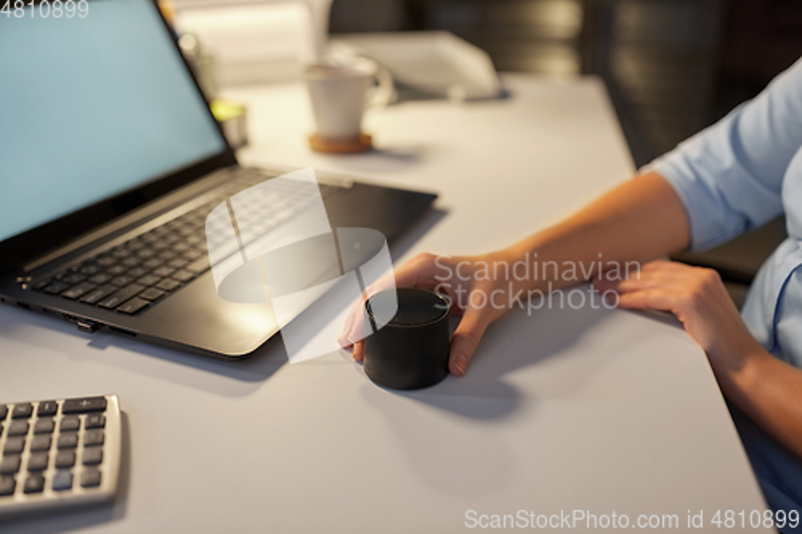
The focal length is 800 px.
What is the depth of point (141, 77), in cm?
77.5
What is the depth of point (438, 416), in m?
0.527
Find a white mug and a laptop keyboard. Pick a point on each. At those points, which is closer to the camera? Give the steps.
White mug: pixel (345, 97), depth ≈ 101.2 cm
Laptop keyboard: pixel (154, 257), depth ≈ 65.8 cm
Compare the depths: 65.8 < 101.2
Closer to the camera: laptop keyboard
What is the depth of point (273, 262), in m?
0.632
